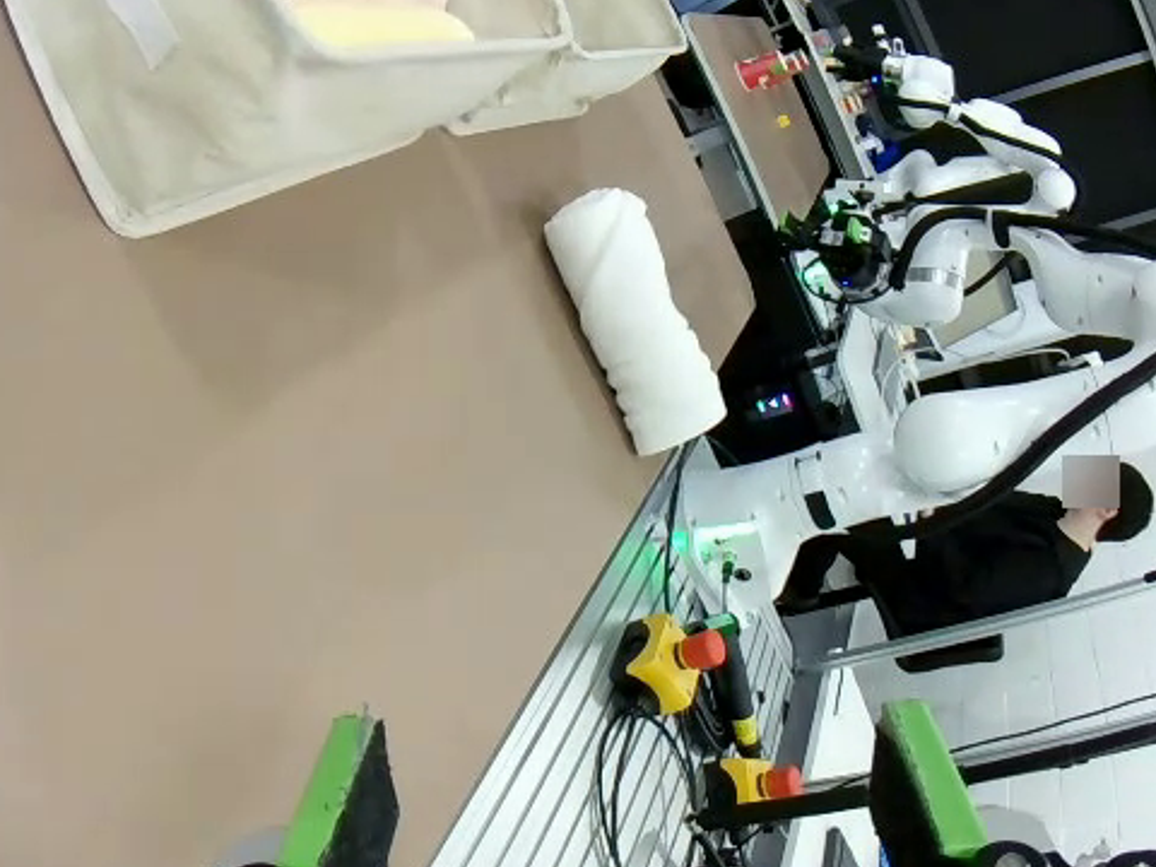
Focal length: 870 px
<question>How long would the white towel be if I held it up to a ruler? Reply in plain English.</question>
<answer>Looks like 20.7 cm.</answer>
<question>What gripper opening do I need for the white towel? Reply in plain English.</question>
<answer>Approximately 7.3 cm.</answer>
